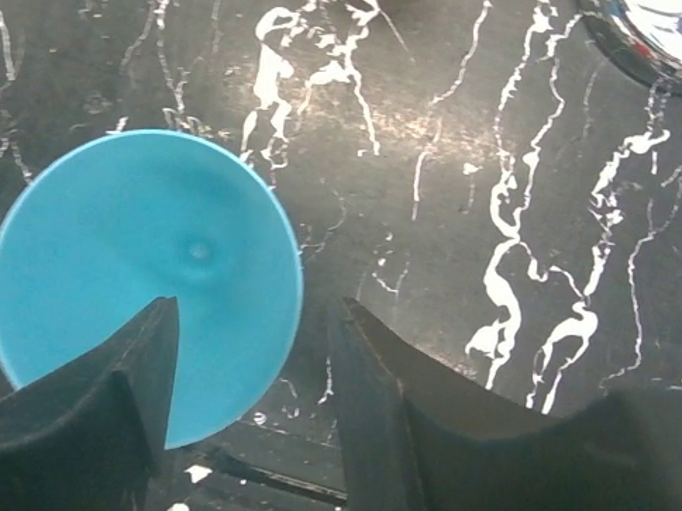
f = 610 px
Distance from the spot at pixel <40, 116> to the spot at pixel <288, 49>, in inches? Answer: 5.3 in
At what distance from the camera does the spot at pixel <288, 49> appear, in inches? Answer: 12.2 in
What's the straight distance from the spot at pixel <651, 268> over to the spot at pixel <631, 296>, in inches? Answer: 0.7 in
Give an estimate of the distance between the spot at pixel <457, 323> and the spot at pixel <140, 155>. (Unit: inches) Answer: 8.7 in
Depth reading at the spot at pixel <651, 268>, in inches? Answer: 13.5 in
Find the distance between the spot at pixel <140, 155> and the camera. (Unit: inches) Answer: 6.1 in
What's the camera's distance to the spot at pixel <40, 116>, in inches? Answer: 11.8 in
